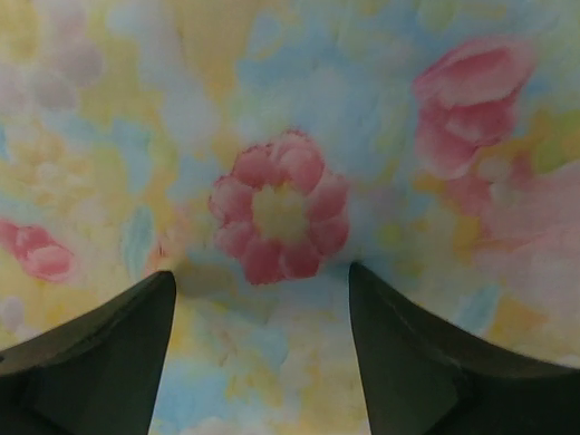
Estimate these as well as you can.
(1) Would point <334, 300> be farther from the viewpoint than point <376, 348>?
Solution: Yep.
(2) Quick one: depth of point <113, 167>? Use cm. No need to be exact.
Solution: Roughly 13 centimetres.
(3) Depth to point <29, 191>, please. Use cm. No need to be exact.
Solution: Roughly 14 centimetres.
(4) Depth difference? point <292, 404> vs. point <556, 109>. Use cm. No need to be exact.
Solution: Roughly 7 centimetres.
